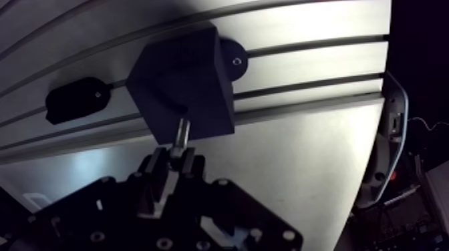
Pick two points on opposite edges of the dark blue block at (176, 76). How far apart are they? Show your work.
Real size ≈ 9.6 cm
Edges: (167, 40), (193, 139)
Size in the image = √((193 − 167)² + (139 − 40)²) = 102 px
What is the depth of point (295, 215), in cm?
46.3
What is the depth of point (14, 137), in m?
0.345
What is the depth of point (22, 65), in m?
0.247
